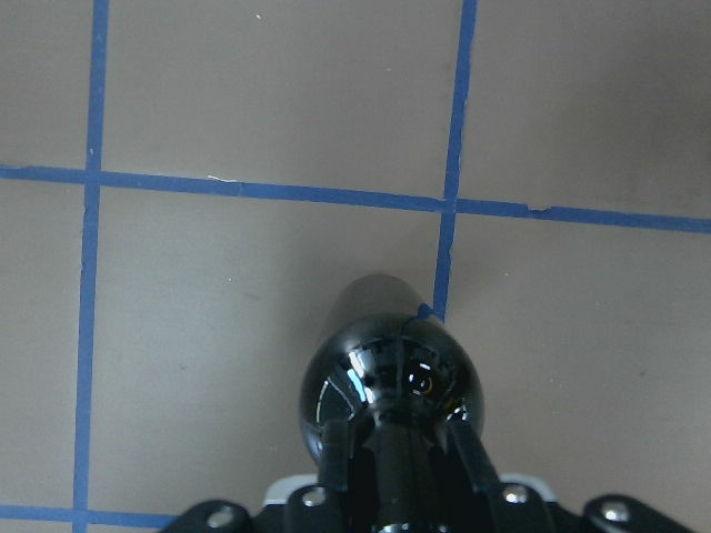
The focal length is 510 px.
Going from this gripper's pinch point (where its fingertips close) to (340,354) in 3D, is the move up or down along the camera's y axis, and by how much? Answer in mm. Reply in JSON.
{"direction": "up", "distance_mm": 24}

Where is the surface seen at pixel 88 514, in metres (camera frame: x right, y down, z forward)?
(-0.195, 0.178, 0.365)

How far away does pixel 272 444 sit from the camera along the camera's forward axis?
0.365 metres

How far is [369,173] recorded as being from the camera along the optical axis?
1.150ft

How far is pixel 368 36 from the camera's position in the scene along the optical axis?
342mm

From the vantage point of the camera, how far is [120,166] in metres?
0.345

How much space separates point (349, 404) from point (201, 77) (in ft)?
0.839

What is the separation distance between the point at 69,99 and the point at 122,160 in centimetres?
5.2

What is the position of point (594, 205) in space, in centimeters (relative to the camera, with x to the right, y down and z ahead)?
(16.3, -4.2, 35.8)

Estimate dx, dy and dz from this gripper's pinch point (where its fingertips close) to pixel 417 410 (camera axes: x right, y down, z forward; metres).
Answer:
(0.007, -0.010, 0.012)

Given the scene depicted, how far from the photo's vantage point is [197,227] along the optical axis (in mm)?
350

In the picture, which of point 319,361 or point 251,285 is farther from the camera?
point 251,285

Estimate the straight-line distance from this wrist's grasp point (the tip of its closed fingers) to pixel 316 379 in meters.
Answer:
0.050

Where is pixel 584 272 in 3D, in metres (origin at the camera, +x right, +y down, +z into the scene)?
(0.158, 0.005, 0.362)

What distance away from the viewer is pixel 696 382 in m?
0.372

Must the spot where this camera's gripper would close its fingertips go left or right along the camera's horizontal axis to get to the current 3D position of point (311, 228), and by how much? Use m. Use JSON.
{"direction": "left", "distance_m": 0.046}

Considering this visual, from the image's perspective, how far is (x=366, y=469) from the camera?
0.463ft

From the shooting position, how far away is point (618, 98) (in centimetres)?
35.2

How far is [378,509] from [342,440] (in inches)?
1.00

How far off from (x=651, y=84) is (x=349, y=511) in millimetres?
356

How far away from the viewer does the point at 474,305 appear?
0.361 metres

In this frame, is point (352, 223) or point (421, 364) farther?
point (352, 223)

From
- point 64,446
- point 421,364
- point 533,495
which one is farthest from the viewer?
point 64,446

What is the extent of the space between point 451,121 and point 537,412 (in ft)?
0.706

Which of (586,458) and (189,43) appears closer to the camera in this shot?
(189,43)

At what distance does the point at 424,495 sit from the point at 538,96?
30.2 centimetres

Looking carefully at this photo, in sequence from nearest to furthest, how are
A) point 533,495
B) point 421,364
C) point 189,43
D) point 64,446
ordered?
point 533,495 → point 421,364 → point 189,43 → point 64,446
